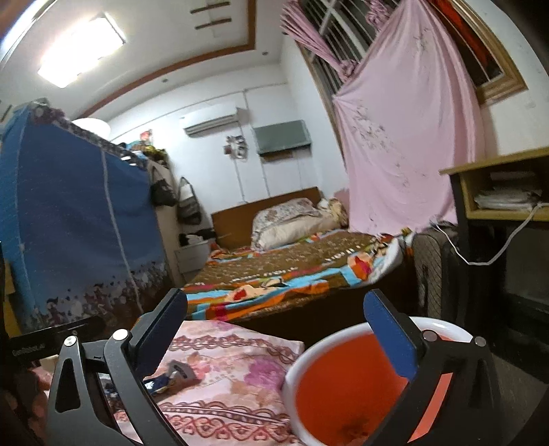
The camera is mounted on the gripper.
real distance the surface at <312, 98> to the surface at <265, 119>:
0.84 metres.
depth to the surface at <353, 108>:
1.41 metres.
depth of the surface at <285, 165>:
2.74 metres.
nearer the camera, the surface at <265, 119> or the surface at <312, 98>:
The surface at <312, 98>.
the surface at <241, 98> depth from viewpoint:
2.67 metres.
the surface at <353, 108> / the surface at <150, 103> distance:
3.09 metres.
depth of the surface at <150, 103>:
2.58 metres.
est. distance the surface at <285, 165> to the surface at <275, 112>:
0.84 metres.
